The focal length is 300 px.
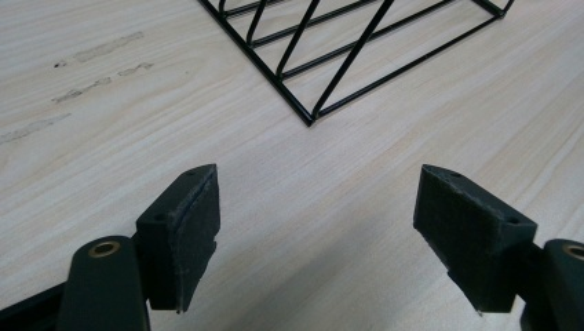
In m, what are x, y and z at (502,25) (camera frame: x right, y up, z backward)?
(0.162, 0.108, -0.228)

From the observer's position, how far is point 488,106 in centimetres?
18.6

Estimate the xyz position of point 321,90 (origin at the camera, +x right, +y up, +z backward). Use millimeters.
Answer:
(17, 45, -177)

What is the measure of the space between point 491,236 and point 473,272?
12 mm

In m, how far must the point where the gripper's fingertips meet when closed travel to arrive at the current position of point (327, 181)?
0.037

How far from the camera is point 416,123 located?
0.569ft

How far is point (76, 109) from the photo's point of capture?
5.96 inches

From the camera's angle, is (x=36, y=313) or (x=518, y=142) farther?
(x=518, y=142)

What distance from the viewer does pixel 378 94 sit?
181mm

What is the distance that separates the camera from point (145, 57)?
6.81 inches

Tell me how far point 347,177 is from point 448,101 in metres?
0.089

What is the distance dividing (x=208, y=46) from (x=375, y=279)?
0.523 ft

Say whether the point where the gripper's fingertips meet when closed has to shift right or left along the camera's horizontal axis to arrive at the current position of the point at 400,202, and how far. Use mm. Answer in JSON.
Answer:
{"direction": "right", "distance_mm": 44}

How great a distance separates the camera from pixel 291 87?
0.576 ft

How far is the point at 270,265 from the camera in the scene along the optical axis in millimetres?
128

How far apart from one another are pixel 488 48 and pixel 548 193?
0.368 feet

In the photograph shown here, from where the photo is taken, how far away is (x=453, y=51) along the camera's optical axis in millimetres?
208

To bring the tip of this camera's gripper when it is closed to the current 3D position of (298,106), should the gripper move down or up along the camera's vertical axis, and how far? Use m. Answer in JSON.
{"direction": "up", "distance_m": 0.040}

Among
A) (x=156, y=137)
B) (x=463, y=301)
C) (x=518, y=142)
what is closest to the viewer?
(x=463, y=301)

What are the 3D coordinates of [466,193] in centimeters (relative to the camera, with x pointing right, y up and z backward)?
(4.5, -0.7, -7.8)

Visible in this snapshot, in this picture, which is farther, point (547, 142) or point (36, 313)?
point (547, 142)

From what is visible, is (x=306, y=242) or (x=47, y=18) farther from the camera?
(x=47, y=18)

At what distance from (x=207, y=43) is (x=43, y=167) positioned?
109mm

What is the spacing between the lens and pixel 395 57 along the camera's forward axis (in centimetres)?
19.8

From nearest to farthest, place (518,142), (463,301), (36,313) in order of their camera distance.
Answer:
1. (36,313)
2. (463,301)
3. (518,142)

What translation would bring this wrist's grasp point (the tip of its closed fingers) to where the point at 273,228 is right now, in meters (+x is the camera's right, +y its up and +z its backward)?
(-0.018, -0.021, -0.022)

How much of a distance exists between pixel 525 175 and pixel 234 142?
0.160 meters
